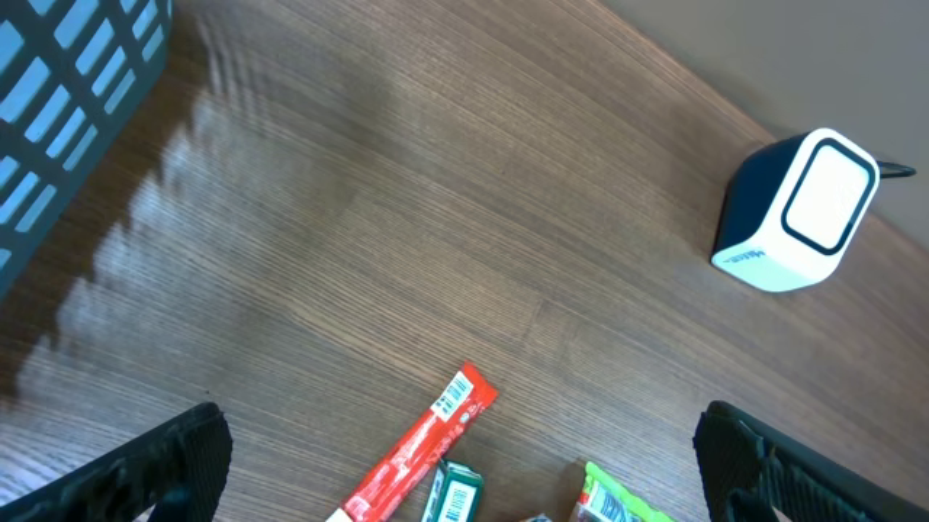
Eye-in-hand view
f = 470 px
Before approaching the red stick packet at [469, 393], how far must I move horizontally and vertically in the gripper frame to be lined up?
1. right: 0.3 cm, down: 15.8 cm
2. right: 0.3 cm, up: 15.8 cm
1
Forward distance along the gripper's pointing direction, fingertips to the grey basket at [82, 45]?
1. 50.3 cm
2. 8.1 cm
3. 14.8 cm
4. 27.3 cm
3
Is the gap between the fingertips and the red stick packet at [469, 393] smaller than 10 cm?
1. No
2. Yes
1
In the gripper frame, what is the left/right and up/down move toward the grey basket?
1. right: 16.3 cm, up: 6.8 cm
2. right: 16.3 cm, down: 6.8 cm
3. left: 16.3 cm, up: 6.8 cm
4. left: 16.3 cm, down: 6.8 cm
3
